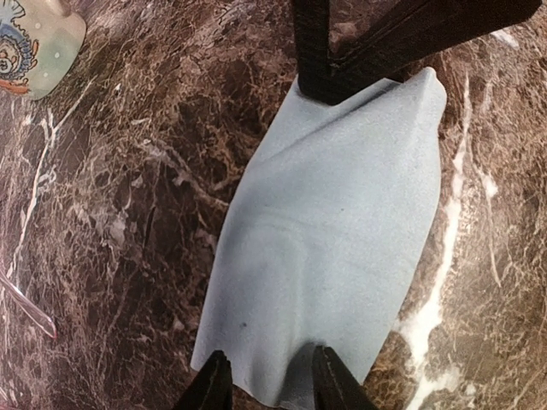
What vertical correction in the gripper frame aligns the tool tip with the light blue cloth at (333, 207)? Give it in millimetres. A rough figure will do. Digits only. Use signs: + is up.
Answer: 46
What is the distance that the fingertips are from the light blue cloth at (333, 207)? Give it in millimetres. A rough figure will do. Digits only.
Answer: 58
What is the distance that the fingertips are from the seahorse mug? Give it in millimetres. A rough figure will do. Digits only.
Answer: 213
